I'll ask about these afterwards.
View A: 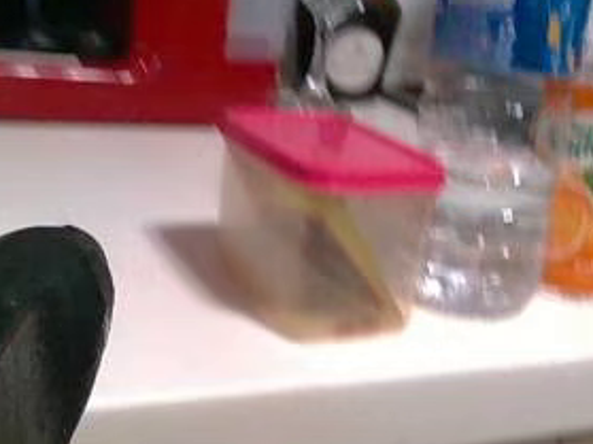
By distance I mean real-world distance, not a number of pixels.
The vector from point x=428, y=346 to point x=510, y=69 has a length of 5 inches.
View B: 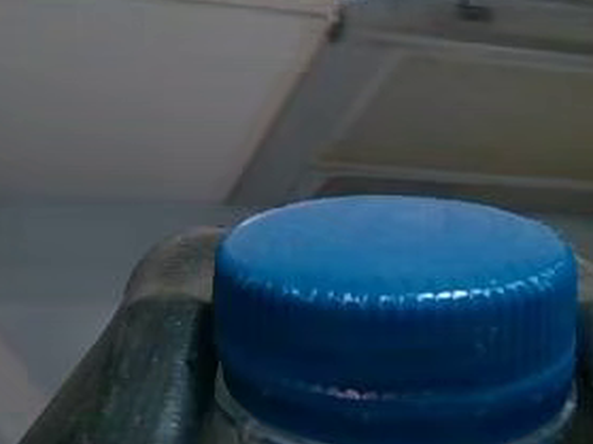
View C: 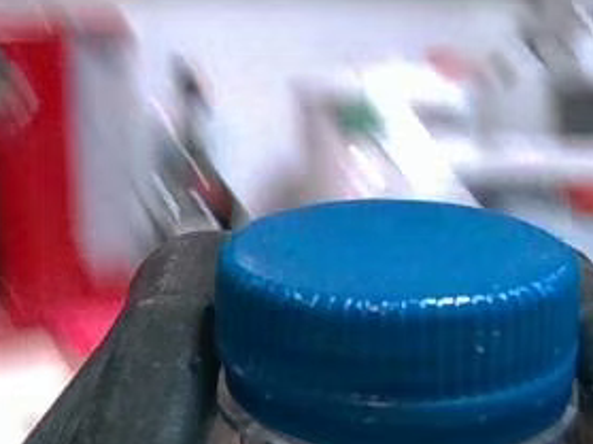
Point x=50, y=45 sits 28 inches from the camera.
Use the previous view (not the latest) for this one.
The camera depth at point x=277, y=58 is 21 inches.
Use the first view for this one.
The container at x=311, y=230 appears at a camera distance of 12 inches.
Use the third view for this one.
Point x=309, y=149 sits 35 inches from the camera.
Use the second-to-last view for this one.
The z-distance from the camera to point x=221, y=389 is 3 inches.
